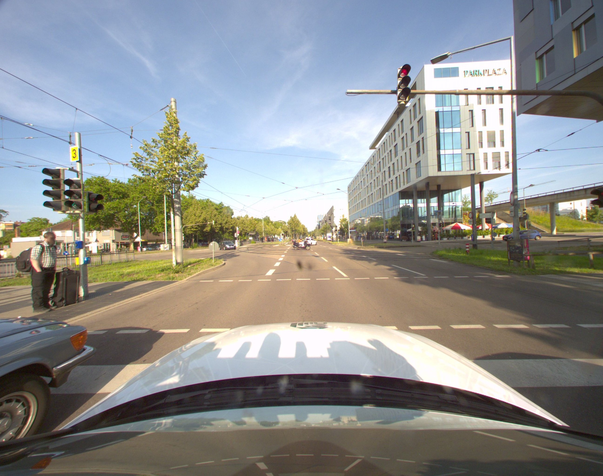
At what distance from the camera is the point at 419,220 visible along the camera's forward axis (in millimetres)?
48436

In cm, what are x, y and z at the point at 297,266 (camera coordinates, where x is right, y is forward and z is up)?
(-39, 1137, -150)

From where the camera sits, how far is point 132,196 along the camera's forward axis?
4314cm

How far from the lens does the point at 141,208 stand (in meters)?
44.2

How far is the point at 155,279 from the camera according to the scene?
28.7ft

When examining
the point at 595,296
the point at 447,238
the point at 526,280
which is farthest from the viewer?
the point at 447,238

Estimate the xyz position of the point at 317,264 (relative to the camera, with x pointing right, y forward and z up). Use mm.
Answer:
(651, 12086, -1495)

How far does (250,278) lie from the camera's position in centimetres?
863

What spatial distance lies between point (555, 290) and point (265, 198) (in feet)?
70.3

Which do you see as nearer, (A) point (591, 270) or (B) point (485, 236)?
(A) point (591, 270)

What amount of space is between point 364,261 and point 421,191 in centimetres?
4307

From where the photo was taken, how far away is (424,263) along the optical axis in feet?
37.3

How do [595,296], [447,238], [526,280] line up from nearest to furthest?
[595,296] < [526,280] < [447,238]

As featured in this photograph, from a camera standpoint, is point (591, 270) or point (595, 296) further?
point (591, 270)

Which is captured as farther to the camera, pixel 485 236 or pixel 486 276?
pixel 485 236

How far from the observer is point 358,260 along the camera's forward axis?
13.8m

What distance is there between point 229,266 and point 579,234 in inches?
2092

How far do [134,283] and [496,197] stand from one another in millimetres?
76631

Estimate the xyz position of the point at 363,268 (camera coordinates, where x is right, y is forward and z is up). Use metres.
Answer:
(2.64, 10.20, -1.44)

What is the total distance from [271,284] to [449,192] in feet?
174

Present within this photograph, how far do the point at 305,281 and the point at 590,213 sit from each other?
79044 mm

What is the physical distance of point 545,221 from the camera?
48.9 m

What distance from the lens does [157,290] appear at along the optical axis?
271 inches
